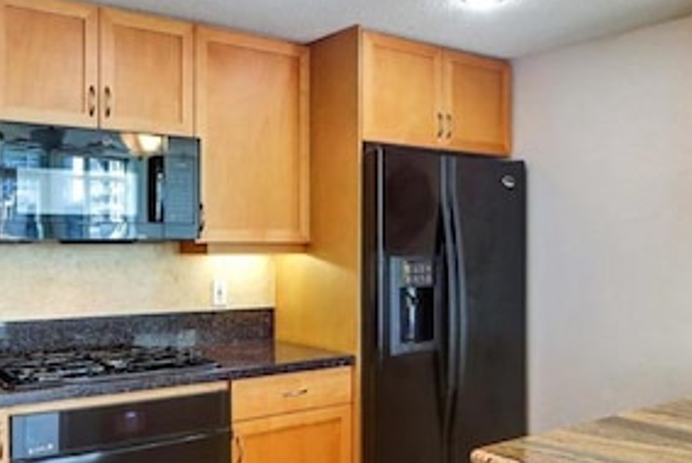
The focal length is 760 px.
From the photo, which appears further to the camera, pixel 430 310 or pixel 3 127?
pixel 430 310

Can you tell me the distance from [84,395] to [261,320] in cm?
117

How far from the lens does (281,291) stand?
345 centimetres

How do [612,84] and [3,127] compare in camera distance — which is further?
[612,84]

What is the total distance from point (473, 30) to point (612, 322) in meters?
1.33

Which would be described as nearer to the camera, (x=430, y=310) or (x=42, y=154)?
(x=42, y=154)

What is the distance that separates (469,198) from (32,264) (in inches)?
69.7

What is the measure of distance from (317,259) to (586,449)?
1.72 meters

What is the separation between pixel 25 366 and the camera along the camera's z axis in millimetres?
2506

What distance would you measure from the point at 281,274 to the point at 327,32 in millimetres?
1079

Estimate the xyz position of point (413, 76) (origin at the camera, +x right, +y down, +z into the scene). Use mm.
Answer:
(280, -645, 3200)

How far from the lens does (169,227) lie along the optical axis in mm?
2830

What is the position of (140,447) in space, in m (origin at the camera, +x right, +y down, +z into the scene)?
(-0.68, 0.71, 2.48)

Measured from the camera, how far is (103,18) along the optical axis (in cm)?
274

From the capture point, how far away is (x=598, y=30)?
3045 millimetres

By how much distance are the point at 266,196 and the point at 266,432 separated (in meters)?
0.96

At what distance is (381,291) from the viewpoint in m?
2.95

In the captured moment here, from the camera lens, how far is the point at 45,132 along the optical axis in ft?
8.41

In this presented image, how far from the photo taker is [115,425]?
7.97 ft

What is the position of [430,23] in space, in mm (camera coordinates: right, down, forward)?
(325, -806, 2973)

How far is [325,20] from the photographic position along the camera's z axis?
294cm
